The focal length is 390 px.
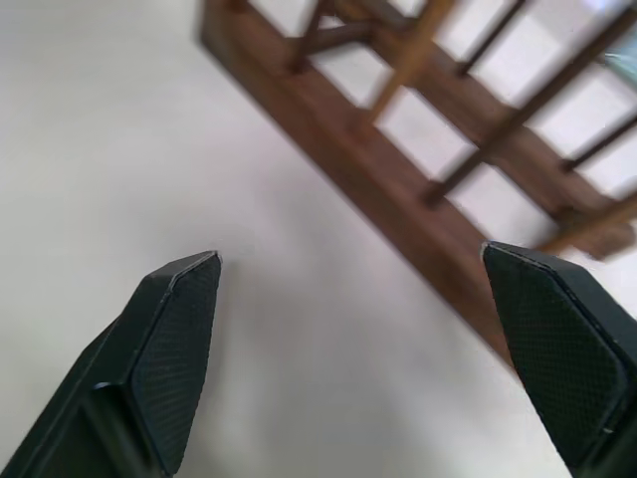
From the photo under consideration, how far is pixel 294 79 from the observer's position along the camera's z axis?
0.148 metres

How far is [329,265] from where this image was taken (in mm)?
134

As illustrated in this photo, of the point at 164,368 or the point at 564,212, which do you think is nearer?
the point at 164,368

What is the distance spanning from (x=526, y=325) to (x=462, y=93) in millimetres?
158

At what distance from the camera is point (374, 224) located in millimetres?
148

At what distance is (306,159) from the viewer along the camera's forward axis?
0.159 m

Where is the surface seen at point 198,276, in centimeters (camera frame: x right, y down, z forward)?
(-2.5, 0.8, 8.5)

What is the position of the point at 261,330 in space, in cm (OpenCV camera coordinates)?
(-1.5, 2.6, 11.0)

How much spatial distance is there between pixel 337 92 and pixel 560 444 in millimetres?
129

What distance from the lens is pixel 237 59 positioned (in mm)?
157

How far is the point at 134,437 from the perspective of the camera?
0.060 m

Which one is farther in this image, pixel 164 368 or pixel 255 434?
pixel 255 434

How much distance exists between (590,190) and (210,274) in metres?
0.201

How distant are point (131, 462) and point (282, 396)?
0.047 metres

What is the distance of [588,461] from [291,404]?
0.064m

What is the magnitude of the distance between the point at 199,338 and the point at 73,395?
0.030 meters

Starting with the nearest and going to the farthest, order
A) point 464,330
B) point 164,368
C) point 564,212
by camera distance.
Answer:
point 164,368 → point 464,330 → point 564,212

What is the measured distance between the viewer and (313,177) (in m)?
0.155

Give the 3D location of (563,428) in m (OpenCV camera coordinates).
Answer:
(0.044, 0.034, 0.068)

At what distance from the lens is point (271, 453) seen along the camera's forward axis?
0.095m

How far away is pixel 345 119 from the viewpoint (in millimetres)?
146

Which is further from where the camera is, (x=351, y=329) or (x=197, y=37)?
(x=197, y=37)

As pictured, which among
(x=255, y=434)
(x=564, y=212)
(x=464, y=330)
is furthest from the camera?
(x=564, y=212)
